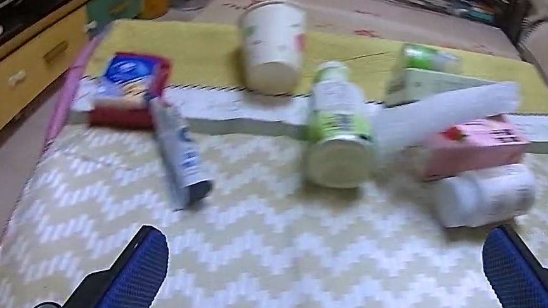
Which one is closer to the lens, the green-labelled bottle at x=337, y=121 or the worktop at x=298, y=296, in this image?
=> The worktop, by the look of it.
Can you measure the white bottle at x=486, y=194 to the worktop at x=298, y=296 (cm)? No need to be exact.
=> Straight line: 16 cm.
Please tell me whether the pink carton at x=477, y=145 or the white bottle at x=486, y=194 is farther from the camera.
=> Probably the pink carton.
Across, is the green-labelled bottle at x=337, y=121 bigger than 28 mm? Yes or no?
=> Yes.
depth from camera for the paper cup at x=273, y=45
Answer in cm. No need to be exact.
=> Roughly 38 cm.
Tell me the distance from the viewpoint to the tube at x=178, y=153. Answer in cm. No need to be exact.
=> Roughly 29 cm.
